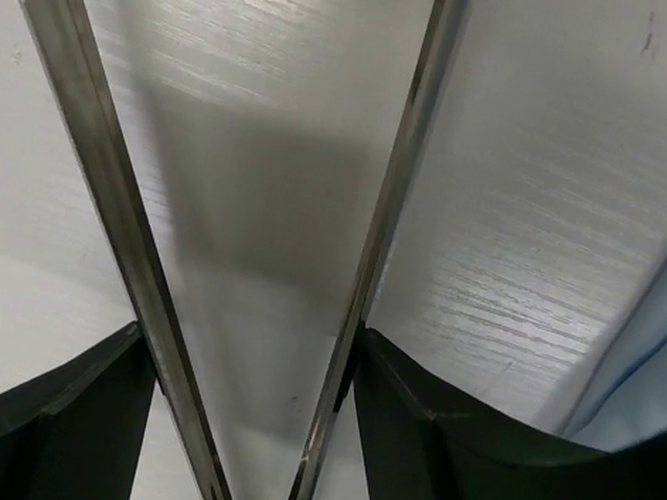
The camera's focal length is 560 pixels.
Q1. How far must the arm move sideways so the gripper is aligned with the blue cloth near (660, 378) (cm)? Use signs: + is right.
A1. +9.8

